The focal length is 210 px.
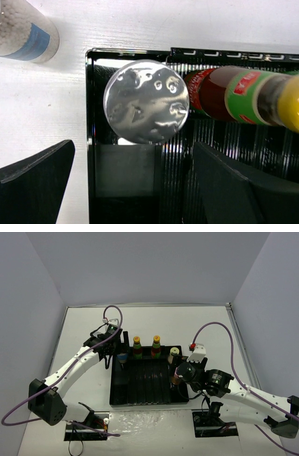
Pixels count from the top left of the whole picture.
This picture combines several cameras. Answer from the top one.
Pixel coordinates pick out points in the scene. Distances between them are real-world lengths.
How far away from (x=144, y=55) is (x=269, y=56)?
148mm

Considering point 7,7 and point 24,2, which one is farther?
point 24,2

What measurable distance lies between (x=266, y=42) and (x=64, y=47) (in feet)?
0.90

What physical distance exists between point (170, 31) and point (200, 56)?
0.209 feet

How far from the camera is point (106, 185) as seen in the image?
0.977 feet

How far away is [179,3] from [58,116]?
21.6 cm

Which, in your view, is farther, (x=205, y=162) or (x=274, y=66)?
(x=274, y=66)

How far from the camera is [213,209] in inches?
4.35

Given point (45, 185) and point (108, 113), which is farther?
point (108, 113)

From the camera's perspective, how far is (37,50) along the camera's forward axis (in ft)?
0.69

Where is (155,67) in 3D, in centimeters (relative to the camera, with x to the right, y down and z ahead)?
(0.4, -2.8, 13.7)

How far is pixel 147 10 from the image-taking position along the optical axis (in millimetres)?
274

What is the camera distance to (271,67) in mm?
276

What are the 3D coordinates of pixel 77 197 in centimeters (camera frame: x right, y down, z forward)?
(-10.4, 12.4, 29.7)

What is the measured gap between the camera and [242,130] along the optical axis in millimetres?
308

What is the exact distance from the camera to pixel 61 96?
0.28 m

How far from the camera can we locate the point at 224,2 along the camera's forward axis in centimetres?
28.6

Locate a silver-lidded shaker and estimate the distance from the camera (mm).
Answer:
(147, 100), 139 mm
